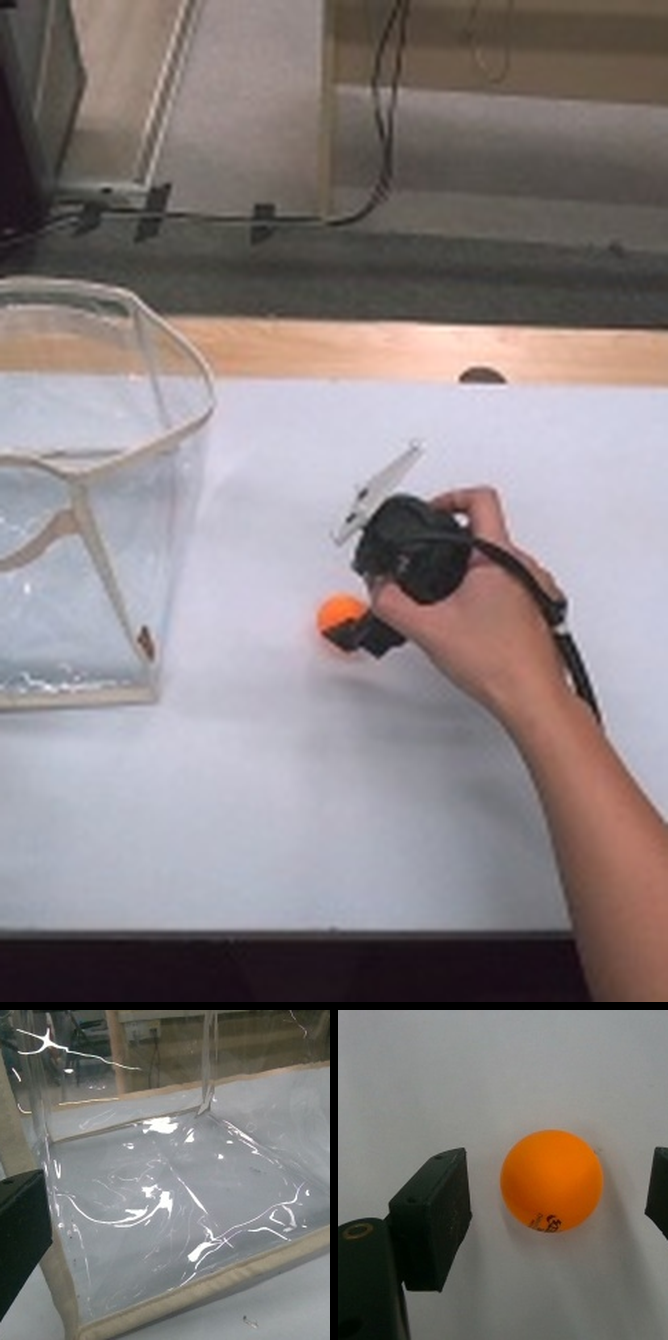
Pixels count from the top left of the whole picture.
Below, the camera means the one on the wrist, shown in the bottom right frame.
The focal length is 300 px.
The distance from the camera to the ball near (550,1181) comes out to 103 mm.
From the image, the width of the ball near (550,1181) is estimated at 38 mm.
